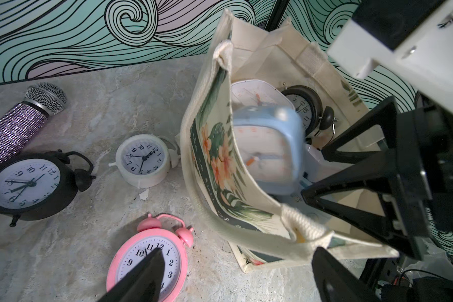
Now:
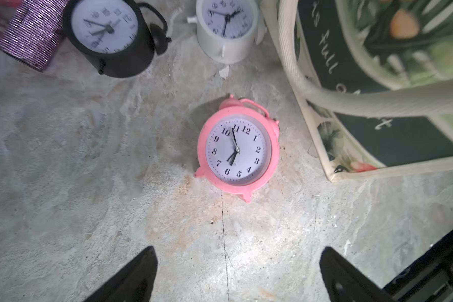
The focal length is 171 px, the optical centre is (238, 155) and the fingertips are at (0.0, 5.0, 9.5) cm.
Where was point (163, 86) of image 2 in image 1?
[83, 218]
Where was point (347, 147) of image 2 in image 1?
[243, 246]
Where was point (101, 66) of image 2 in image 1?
[14, 220]
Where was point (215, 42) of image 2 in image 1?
[132, 178]
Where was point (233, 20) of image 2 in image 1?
[149, 158]
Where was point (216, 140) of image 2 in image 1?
[130, 263]
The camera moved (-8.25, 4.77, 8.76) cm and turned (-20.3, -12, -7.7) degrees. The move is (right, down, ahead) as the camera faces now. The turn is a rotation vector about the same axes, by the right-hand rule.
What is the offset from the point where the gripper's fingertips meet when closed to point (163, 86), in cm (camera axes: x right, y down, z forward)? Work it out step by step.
In image 1: (83, 218)
Lens distortion: small, but non-square pixels can throw off triangulation
Depth ≈ 24.4 cm
Right of the camera ≈ -10.7 cm
Down from the camera ≈ -9.1 cm
From the fingertips = (right, down, depth) − fingertips = (-10.7, -9.1, 24.4) − (0.0, 5.0, 9.5) = (-10.7, -14.1, 14.9) cm
Would the fingertips close on that exact spot? no
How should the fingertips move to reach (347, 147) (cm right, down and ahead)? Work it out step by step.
In image 1: (243, 246)
Lens distortion: small
Corrected for the turn = (243, 246) rotated by (20.3, 12, 7.7) degrees = (270, 181)
Disparity in x = 270 − 347 = -77 px
Pixels from centre = 270 − 238 = 32 px
Depth = (focal length × move right − pixels from centre × move ahead) ÷ disparity = (171 × (-8.25) − 32 × 8.76) ÷ (-77) = (-1410.75 − 280.32) ÷ (-77) = -1691.07 ÷ (-77) = 22.0 cm
Right of the camera = (x − centre x) × depth ÷ focal length = (347 − 238) × 22.0 ÷ 171 = 14.0 cm
Down from the camera = (y − centre y) × depth ÷ focal length = (147 − 155) × 22.0 ÷ 171 = -1.0 cm
From the fingertips = (right, down, depth) − fingertips = (14.0, -1.0, 22.0) − (0.0, 5.0, 9.5) = (14.0, -6.0, 12.5) cm
Would the fingertips close on that exact spot? no
